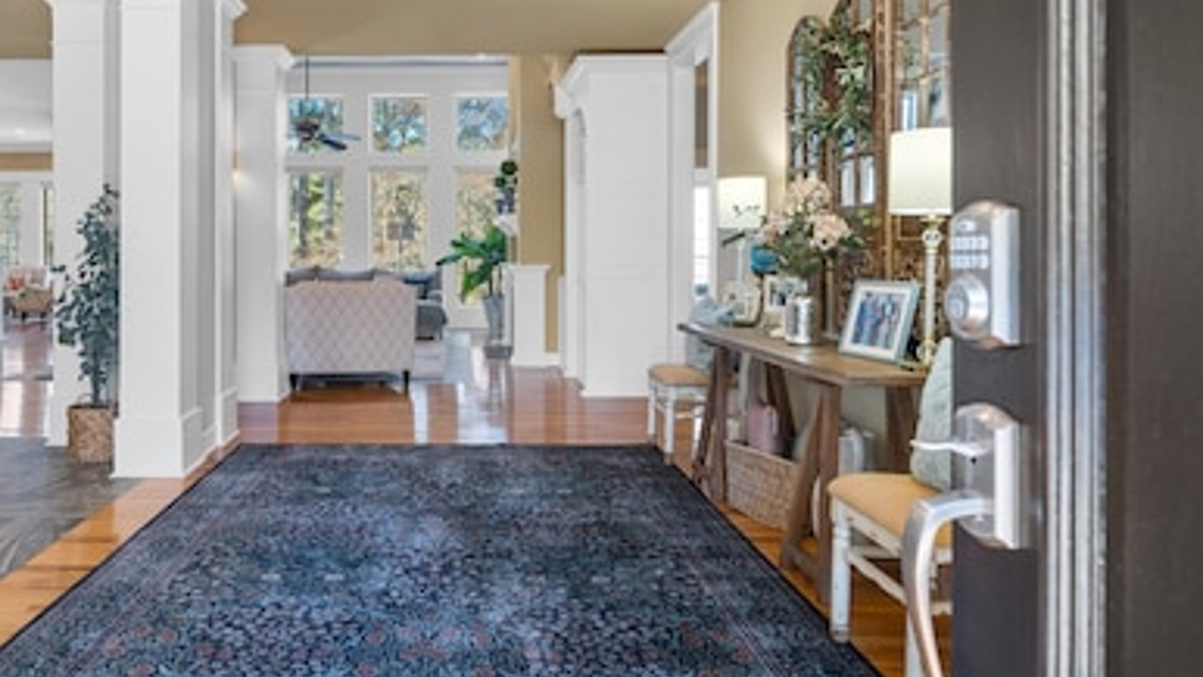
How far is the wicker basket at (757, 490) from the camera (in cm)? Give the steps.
Opposite edges: (761, 449), (762, 525)
Real size ≈ 30.1 cm
Apparent size = √((762 - 761)² + (525 - 449)²) = 76 px
Focal length ≈ 940 px
Distance = focal length × real size / apparent size = 940 × 30.1 / 76 = 372.3 cm
